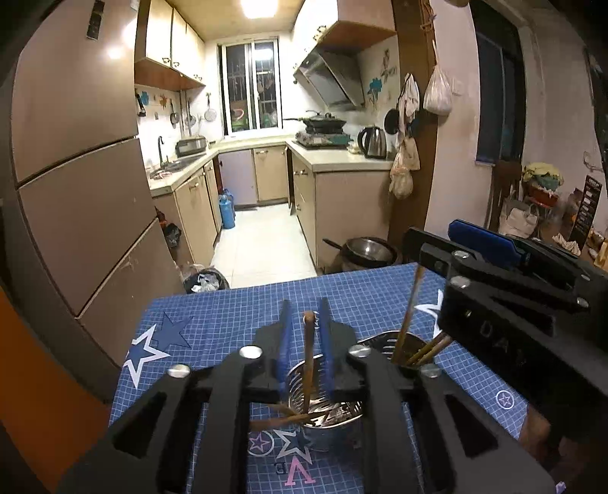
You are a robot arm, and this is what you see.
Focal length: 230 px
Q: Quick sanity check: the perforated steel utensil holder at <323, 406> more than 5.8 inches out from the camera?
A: Yep.
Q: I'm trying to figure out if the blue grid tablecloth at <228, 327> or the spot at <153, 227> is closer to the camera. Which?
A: the blue grid tablecloth at <228, 327>
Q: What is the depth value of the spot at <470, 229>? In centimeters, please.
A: Looks like 12.6 centimeters.
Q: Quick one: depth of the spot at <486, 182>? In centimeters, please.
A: Its depth is about 113.5 centimeters.
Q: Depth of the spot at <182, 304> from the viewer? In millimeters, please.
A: Roughly 463 millimeters from the viewpoint.
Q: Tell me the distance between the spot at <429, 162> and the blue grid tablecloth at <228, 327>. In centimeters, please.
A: roughly 116.0 centimeters
